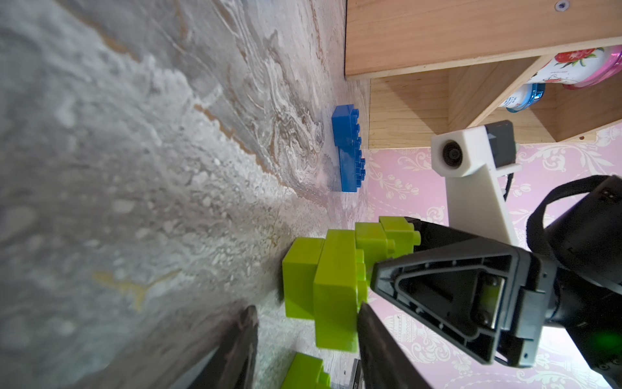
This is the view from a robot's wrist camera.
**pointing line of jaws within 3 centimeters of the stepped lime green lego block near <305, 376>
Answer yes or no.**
no

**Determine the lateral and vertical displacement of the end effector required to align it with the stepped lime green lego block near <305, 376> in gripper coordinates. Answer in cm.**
left: 0.2 centimeters; down: 6.9 centimeters

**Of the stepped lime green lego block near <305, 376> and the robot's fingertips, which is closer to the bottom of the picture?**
the stepped lime green lego block near <305, 376>

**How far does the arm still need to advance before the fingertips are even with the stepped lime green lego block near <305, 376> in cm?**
roughly 1.0 centimeters

